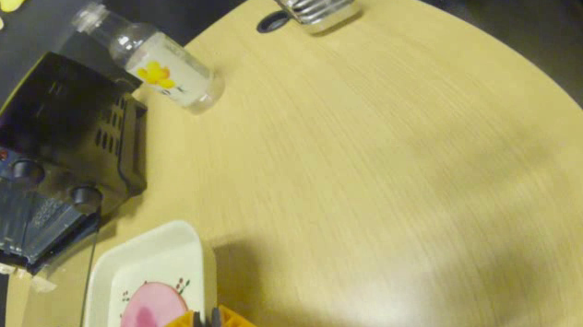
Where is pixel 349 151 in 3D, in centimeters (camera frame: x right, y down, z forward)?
(4.2, -1.0, 21.3)

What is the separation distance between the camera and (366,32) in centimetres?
26.7

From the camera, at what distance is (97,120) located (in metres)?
0.307

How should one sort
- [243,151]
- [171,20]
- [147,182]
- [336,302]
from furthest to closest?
1. [171,20]
2. [147,182]
3. [243,151]
4. [336,302]

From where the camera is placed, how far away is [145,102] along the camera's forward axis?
1.477 feet

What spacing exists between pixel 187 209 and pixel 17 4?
2.090 ft

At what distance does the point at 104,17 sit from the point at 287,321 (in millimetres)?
328

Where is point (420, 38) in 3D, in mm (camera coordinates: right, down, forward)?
(127, -129, 231)

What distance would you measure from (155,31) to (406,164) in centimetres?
26.1

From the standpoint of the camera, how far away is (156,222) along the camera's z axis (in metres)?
0.270

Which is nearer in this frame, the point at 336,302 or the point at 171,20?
the point at 336,302

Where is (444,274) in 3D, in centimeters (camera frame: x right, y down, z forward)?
(8.9, 6.2, 13.7)

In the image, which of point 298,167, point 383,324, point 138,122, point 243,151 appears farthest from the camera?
point 138,122

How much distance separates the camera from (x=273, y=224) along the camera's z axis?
0.209 metres

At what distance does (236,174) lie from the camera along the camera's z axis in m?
0.253

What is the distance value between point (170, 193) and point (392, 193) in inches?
8.42

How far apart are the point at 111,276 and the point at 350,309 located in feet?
0.578

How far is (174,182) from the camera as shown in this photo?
0.288 meters

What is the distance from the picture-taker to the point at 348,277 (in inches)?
6.40

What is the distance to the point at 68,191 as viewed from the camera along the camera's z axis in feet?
0.794

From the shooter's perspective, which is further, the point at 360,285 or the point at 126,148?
the point at 126,148

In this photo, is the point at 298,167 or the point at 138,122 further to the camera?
the point at 138,122

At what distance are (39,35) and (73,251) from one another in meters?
0.530
